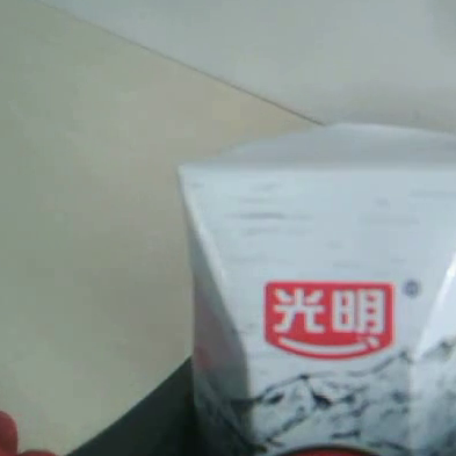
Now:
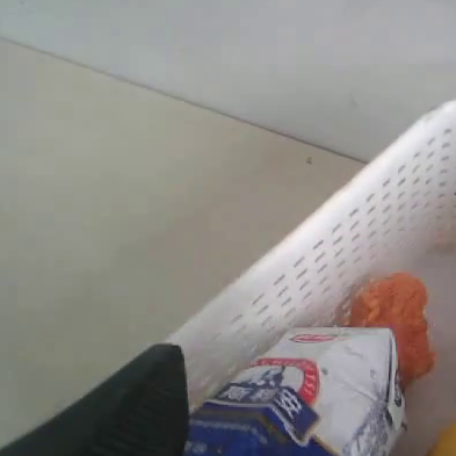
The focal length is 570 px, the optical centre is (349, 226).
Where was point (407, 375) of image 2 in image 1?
hidden
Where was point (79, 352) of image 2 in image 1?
[191, 299]
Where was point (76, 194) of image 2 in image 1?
[180, 173]
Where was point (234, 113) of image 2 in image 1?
[311, 116]
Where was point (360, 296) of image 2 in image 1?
hidden
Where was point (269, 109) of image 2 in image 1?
[343, 116]
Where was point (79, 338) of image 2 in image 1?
[190, 288]
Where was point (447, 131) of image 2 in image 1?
out of view
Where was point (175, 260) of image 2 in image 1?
hidden
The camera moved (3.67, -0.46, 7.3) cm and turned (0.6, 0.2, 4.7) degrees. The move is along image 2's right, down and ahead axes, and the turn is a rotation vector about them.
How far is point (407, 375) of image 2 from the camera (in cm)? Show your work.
Same point in image 1: hidden, so can't triangulate
Estimated depth ≈ 23.2 cm
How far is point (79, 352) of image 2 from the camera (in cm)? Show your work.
Same point in image 1: (191, 299)
Lens distortion: small
With the camera's turn undone = (191, 299) rotated by (-0.6, -0.2, -4.7) degrees = (195, 318)
Parallax in x = 195 - 79 = 116 px
Pixels from centre = 195 - 349 = -154 px
Depth = (focal length * move right - pixels from centre * move ahead) / parallax = (570 * 3.67 - (-154) * 7.3) / 116 = (2091.9 - (-1124.2)) / 116 = 3216.1 / 116 = 27.7 cm
